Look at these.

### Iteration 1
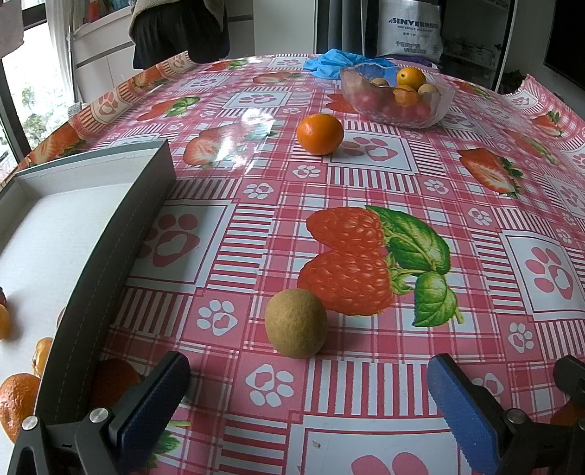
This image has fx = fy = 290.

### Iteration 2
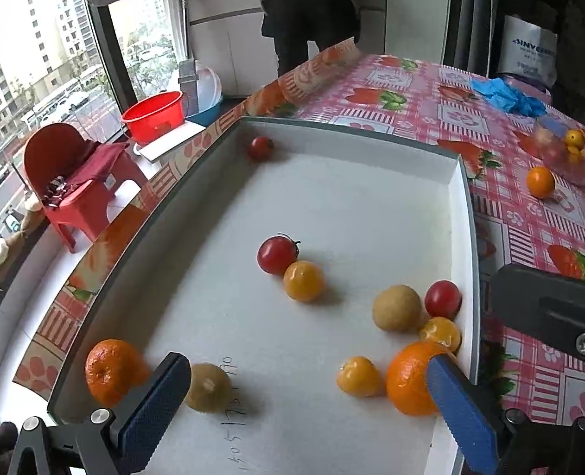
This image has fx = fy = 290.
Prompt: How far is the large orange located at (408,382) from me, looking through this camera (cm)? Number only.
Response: 10.3

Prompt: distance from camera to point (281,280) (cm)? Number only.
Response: 17.6

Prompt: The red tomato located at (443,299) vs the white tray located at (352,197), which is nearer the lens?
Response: red tomato

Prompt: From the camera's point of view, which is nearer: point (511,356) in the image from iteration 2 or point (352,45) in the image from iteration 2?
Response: point (511,356) in the image from iteration 2

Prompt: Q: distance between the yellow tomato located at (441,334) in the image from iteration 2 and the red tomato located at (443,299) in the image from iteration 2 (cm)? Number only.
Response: 2.5

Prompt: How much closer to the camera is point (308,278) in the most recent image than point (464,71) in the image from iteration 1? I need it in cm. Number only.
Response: 111.0

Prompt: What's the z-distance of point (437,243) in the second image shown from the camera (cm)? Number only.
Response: 18.7

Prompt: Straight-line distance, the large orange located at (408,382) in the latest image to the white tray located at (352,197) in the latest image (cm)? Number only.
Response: 15.2

